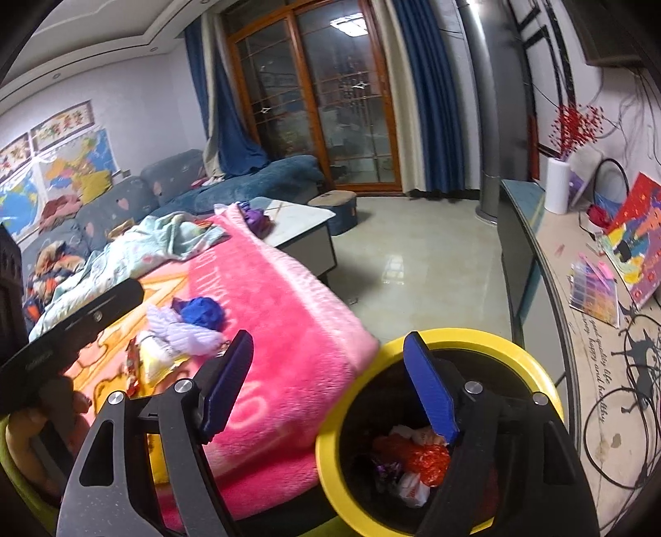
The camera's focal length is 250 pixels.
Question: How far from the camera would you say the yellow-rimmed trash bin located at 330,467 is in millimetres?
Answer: 192mm.

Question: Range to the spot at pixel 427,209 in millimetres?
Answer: 1874mm.

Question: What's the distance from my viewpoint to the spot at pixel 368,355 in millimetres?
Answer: 258mm.

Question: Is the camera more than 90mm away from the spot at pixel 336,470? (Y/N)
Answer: Y.

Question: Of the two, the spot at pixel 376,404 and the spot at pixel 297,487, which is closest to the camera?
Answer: The spot at pixel 297,487.

